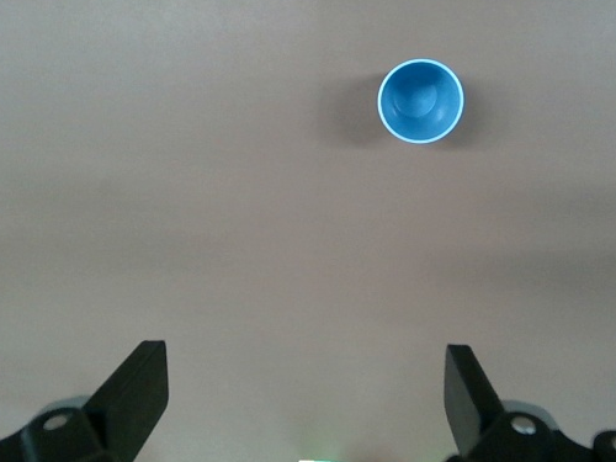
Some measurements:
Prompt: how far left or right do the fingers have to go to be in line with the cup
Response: Right 0.10 m.

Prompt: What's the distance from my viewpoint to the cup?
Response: 0.53 m.

